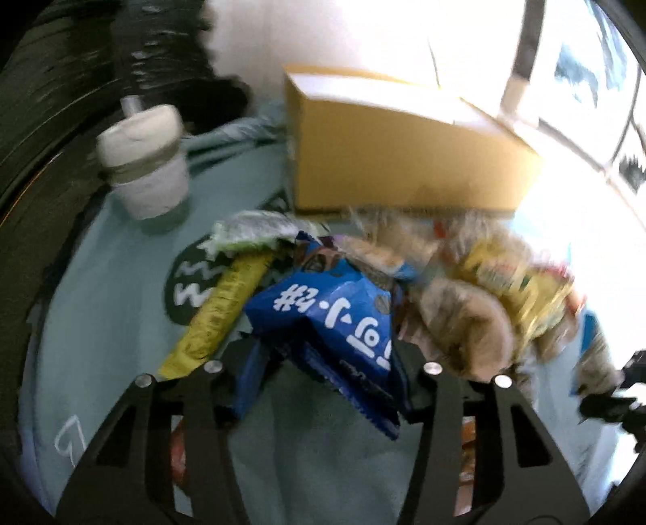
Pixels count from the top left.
yellow-green bar position in the image: x=218, y=315
nearer to lens (the surface at x=523, y=244 / the blue snack packet): The blue snack packet.
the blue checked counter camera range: Not found.
